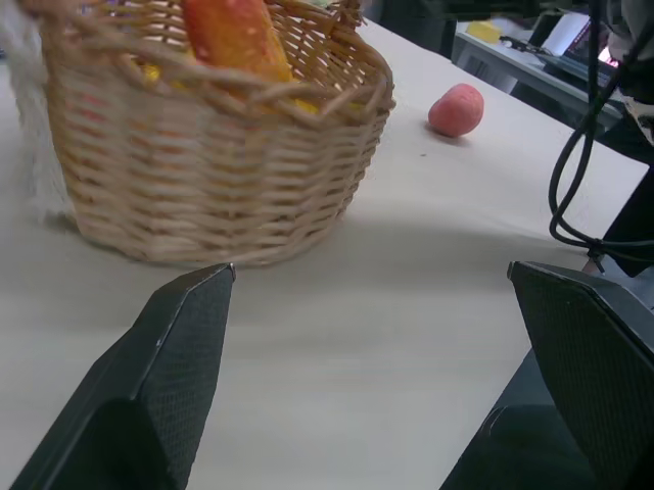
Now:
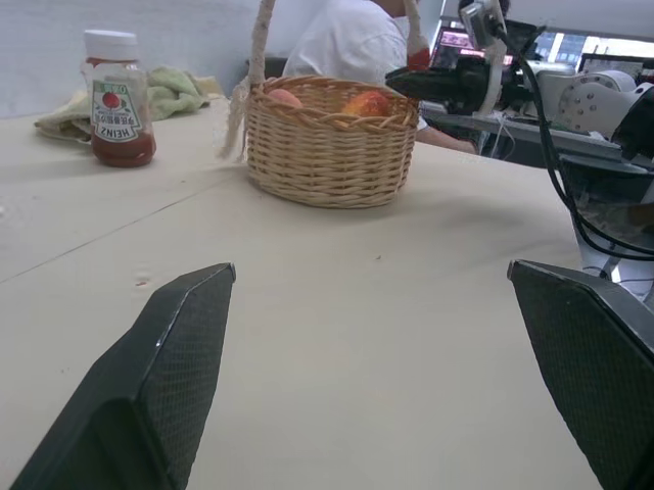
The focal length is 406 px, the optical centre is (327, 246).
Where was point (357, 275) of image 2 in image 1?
[399, 158]
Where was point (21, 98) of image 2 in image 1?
out of view
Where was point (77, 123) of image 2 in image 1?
out of view
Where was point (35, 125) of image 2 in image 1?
out of view
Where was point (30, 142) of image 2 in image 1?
out of view
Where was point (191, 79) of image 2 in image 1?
out of view
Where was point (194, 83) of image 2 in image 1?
out of view
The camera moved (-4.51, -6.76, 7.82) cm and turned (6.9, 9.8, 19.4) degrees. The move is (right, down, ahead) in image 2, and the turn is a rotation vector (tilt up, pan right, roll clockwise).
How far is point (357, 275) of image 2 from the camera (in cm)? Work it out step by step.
Match in image 1: (399, 158)
Lens distortion: small
Corrected for the turn = (399, 158) rotated by (-6.9, -9.8, -19.4) degrees = (305, 201)
Disparity in y = 201 - 275 = -74 px
Pixels from centre = 201 - 246 = -45 px
Depth = (focal length × move down - pixels from centre × move ahead) / disparity = (406 × (-6.76) - (-45) × 7.82) / (-74) = (-2744.56 - (-351.9)) / (-74) = -2392.66 / (-74) = 32.3 cm
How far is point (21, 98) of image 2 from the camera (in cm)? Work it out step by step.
Match in image 1: out of view, so can't triangulate
Depth ≈ 55.4 cm
